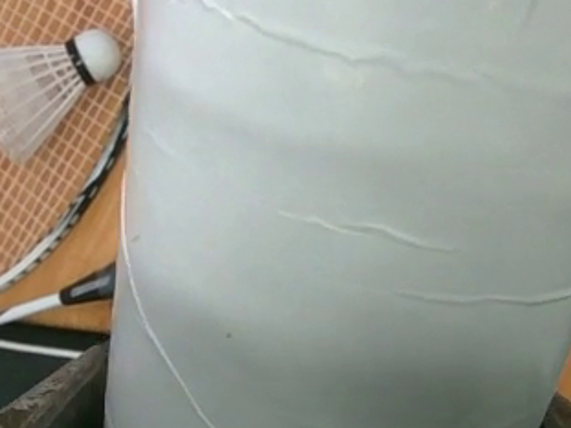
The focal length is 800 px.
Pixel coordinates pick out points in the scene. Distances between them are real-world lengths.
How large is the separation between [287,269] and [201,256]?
10 millimetres

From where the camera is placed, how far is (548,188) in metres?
0.08

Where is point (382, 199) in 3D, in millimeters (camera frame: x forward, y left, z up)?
(78, -10, 1)

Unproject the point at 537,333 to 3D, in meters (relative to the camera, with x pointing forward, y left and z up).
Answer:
(0.088, -0.028, -0.013)

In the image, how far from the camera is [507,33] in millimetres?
72

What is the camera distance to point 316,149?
78 millimetres

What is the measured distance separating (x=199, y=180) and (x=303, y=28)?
2.0 cm

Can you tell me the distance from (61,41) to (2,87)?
64 mm

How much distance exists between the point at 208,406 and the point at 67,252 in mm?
366

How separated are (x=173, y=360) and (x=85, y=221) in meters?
0.36

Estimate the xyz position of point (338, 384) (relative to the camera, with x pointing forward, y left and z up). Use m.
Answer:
(0.086, -0.006, -0.019)

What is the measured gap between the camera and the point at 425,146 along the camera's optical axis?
0.08 m

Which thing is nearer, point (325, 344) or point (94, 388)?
point (325, 344)

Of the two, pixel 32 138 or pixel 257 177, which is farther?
pixel 32 138

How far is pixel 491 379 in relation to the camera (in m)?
0.09

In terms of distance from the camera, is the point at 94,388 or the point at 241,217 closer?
the point at 241,217

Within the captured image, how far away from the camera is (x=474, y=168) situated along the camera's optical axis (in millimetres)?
76

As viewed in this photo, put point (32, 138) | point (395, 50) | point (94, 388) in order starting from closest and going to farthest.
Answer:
point (395, 50) → point (94, 388) → point (32, 138)

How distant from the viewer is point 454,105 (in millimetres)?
74

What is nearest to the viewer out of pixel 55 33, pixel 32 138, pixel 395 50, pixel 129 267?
pixel 395 50

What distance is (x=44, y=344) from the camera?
41.8 centimetres

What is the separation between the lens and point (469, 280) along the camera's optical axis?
8.1 cm
